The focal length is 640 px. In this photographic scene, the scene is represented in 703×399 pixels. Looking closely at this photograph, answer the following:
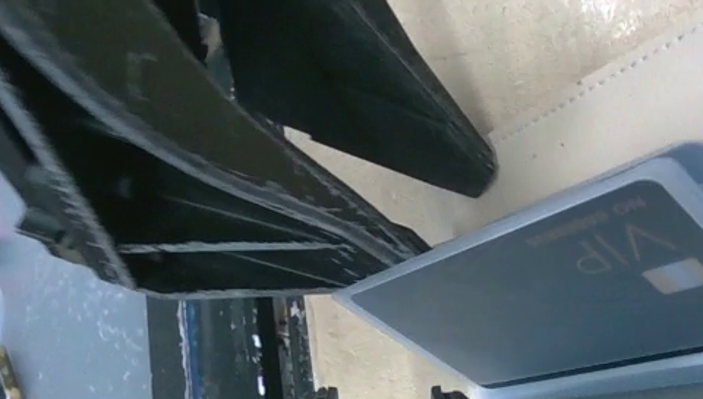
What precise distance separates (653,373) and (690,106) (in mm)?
61

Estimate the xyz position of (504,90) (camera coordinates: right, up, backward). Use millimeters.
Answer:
(47, 33, -196)

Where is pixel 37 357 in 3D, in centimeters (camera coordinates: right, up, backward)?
(-26.8, -13.6, -54.9)

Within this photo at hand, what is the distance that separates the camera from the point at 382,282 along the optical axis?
0.146 m

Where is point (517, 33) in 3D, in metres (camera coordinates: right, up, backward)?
(0.050, 0.050, -0.194)

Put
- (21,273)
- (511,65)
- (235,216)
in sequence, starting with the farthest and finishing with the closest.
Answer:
1. (21,273)
2. (511,65)
3. (235,216)

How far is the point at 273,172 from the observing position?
0.123m

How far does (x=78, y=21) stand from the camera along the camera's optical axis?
3.64 inches

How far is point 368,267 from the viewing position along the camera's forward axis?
15.1cm

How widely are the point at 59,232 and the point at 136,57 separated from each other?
65 millimetres

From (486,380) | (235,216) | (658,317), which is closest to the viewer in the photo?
(658,317)

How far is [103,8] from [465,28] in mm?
139

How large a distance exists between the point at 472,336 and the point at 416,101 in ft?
0.196

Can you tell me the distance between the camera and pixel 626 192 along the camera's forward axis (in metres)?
0.100

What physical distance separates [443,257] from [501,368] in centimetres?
4.6

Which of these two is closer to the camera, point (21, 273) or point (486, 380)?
point (486, 380)

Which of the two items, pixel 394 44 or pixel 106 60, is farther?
pixel 394 44

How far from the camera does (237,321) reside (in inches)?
11.97

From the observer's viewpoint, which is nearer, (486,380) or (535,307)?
(535,307)

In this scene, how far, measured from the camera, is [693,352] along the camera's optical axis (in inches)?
4.99

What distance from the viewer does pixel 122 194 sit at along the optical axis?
0.446 ft

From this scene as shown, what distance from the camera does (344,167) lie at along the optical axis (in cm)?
25.5

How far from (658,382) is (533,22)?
0.358ft
